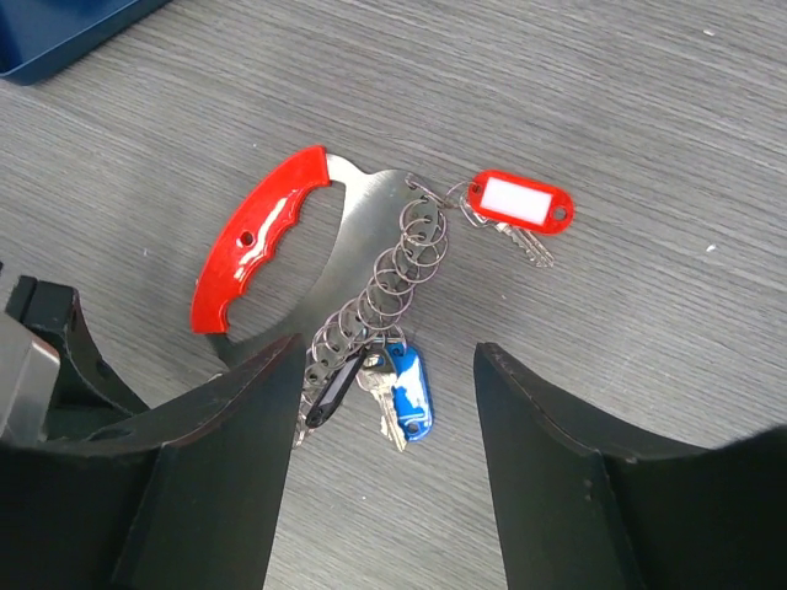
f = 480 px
How far is it, along the gripper's heading, from the fingertips to the black tag located at (333,387)?
A) 1.4 inches
B) 0.7 inches
C) 2.8 inches
D) 5.7 inches
A) 1.4 inches
Need the left-right offset of the black tag located at (333,387) wrt the fingertips.
A) right 1.1 inches
B) left 1.1 inches
B) left 1.1 inches
How deep is the blue tag located at (406,391) relative to the fingertips, in the gripper's pointing direction?
A) 5.9 inches
B) 2.8 inches
C) 12.7 inches
D) 1.3 inches
D) 1.3 inches
Horizontal alignment with the red tag located at (523,203) requires moving which way, left or right?
A) left
B) right
B) right
Work out how far the gripper fingertips are from the red grip located at (252,253).
A) 2.3 inches
B) 4.7 inches
B) 4.7 inches
sideways move needed to align with the blue tag located at (406,391) in inches?
Right 0.3 inches
tcp to the red tag located at (523,203) along the approach axis, how far
A) 3.4 inches
B) 6.2 inches
A) 3.4 inches
